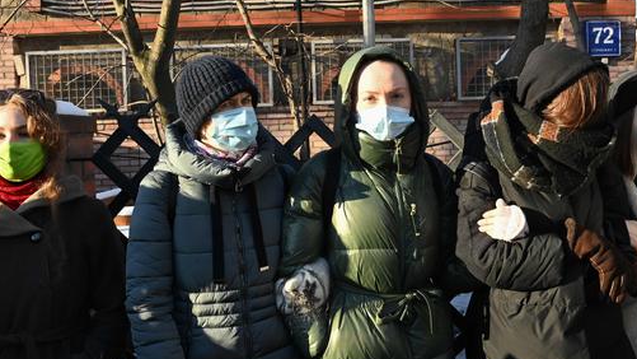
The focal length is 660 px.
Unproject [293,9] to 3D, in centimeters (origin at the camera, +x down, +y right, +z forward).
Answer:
(-240, -36, 932)

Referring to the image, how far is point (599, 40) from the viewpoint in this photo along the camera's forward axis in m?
8.67

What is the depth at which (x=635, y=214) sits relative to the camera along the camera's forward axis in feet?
6.94

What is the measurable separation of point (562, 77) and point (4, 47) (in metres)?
9.39

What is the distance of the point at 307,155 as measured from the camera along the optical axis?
4.61 meters

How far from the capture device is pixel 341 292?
2.11 m

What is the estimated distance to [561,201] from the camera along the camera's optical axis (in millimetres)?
1993

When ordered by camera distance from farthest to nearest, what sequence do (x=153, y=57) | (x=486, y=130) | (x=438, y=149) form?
(x=438, y=149), (x=153, y=57), (x=486, y=130)

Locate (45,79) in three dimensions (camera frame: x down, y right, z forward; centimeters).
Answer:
(-145, -396, 964)

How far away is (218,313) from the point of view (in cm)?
201

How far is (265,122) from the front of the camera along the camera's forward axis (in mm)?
9485

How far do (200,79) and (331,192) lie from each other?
0.55 meters

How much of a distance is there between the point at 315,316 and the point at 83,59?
854cm

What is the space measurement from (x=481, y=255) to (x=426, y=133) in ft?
1.50

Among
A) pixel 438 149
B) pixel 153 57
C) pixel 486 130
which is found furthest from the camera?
pixel 438 149

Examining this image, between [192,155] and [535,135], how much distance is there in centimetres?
103

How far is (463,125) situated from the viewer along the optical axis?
9.40m

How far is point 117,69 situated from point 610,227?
27.9 feet

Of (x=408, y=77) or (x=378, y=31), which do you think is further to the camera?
(x=378, y=31)

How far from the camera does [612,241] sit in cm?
202

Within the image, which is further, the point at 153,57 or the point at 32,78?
the point at 32,78

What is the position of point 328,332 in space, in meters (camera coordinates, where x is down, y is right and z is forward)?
(0.48, 0.03, 2.08)
